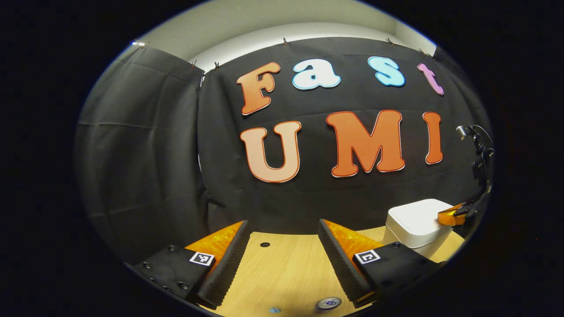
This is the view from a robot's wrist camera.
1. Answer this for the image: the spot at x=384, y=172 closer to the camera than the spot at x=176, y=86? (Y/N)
Y.
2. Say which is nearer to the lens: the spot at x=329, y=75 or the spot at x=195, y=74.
spot at x=329, y=75
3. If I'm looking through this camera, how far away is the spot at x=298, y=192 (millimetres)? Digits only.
589
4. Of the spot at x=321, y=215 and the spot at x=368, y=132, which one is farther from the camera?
spot at x=321, y=215
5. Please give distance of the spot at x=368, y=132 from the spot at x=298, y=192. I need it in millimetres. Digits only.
405
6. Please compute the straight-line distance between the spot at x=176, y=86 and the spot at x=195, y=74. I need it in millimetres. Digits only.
255
